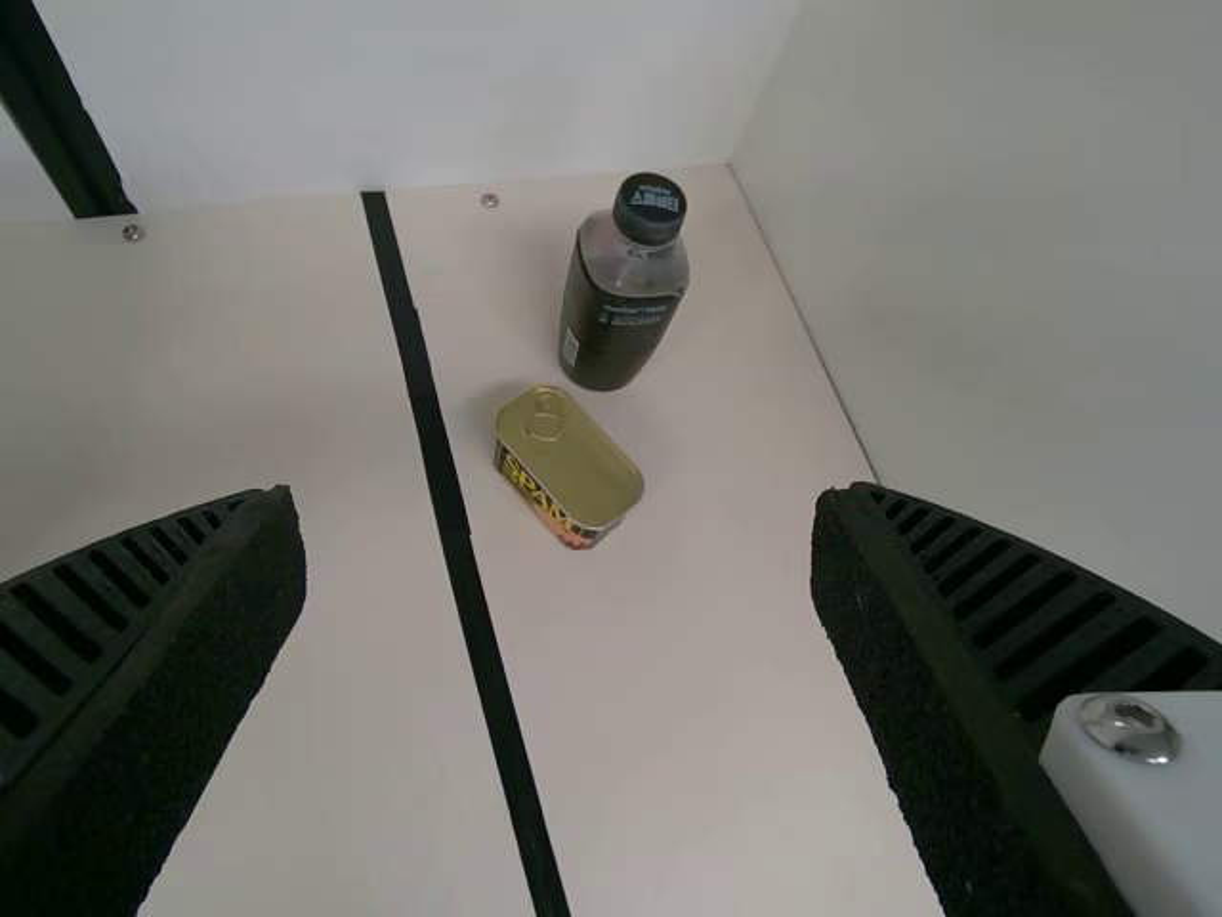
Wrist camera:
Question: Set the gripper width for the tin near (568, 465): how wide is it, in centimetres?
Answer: Roughly 6.5 centimetres.

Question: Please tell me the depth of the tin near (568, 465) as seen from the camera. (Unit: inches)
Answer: Roughly 18.3 inches.

